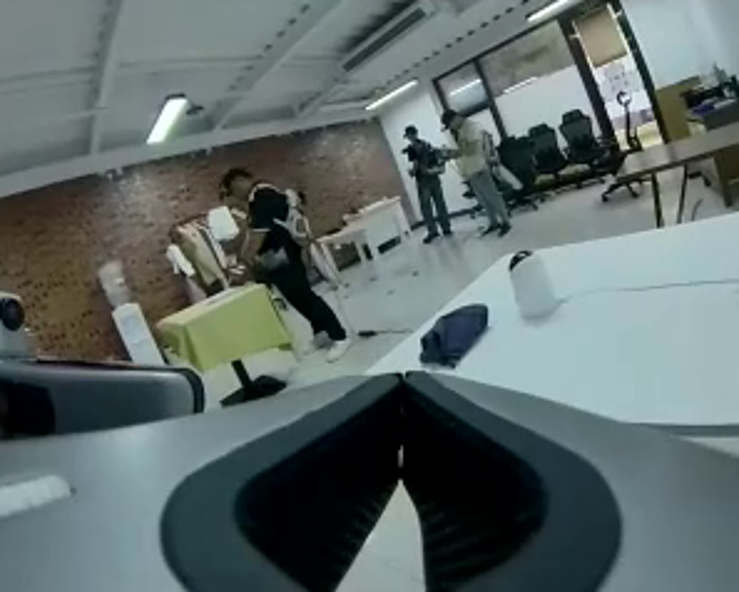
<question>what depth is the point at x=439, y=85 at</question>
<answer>About 456.0 cm</answer>
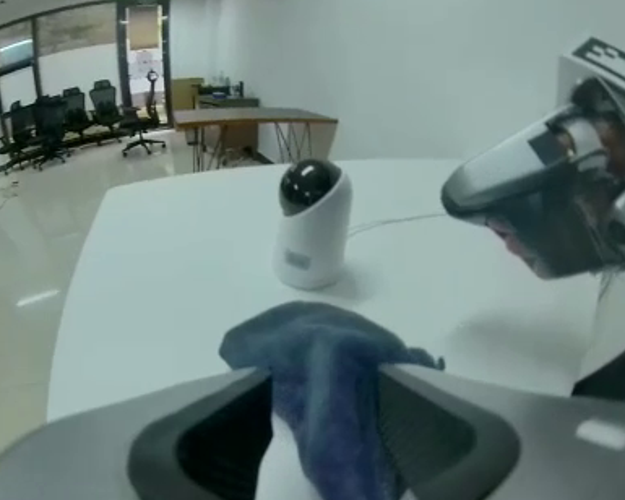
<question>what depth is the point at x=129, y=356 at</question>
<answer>About 14.9 cm</answer>
